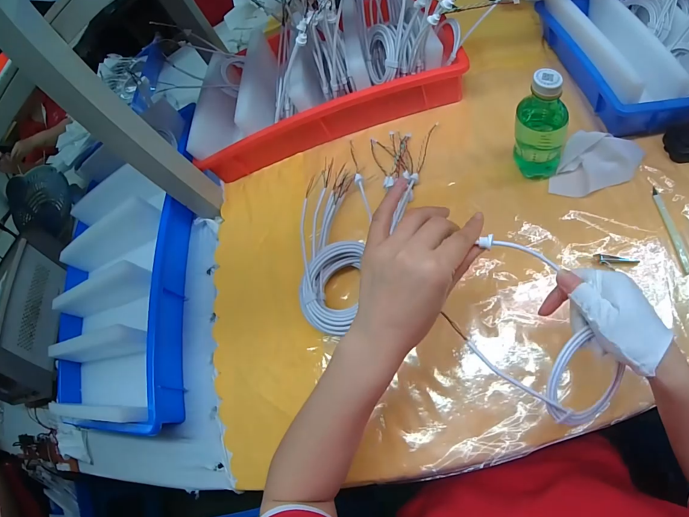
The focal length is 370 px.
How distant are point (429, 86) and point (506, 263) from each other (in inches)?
10.43

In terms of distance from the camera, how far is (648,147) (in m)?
0.359

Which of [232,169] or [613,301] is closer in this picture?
[613,301]

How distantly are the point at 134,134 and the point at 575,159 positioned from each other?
0.557m

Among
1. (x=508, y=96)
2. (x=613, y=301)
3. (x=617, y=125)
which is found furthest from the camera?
(x=508, y=96)

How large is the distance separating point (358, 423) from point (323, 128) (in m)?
0.397

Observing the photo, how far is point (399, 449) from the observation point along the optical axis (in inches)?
14.19

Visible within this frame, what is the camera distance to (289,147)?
54.4cm

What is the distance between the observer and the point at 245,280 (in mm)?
508

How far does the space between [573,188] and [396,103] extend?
26.7 centimetres

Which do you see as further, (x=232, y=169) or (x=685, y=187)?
(x=232, y=169)

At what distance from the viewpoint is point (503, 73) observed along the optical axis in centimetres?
48.9

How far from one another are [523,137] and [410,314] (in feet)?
0.845

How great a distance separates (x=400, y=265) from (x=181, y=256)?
1.478 feet

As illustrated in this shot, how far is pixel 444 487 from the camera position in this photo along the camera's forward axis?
1.057 feet

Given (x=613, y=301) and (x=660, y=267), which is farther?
(x=660, y=267)

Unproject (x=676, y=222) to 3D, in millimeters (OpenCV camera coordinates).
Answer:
(392, -50, 315)

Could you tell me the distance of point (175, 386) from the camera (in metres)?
0.482

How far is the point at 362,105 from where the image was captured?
19.29 inches

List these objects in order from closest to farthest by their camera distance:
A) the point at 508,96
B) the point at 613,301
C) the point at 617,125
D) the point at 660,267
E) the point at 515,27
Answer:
the point at 613,301 → the point at 660,267 → the point at 617,125 → the point at 508,96 → the point at 515,27

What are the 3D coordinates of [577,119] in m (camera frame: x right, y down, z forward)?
(0.313, -0.204, 0.422)

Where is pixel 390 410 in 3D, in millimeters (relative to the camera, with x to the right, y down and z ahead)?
(45, 165, 382)

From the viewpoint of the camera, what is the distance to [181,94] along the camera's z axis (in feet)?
2.697
